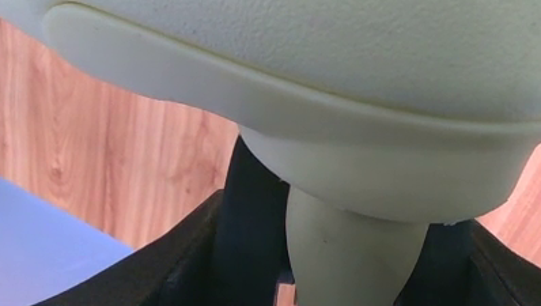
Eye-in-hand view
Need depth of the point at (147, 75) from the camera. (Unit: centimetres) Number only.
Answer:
7.8
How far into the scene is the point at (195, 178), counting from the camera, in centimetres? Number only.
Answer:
43.2
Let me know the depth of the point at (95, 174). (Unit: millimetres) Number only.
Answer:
476
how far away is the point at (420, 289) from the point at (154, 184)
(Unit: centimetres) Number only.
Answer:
36.5
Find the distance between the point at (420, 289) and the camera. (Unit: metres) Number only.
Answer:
0.106
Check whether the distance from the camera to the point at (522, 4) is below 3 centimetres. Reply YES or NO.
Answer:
NO
